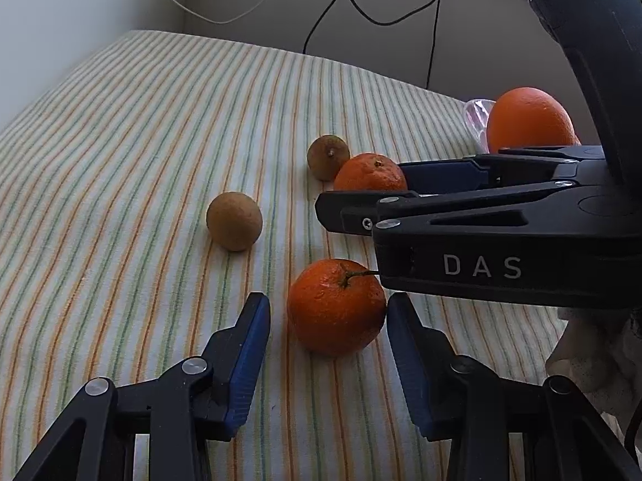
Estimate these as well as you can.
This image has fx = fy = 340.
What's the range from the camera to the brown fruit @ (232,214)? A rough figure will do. About 14 centimetres.
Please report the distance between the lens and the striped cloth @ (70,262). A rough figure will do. About 12 centimetres.
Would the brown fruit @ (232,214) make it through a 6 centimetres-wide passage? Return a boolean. True
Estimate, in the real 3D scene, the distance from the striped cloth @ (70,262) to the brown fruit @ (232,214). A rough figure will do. About 8 centimetres.
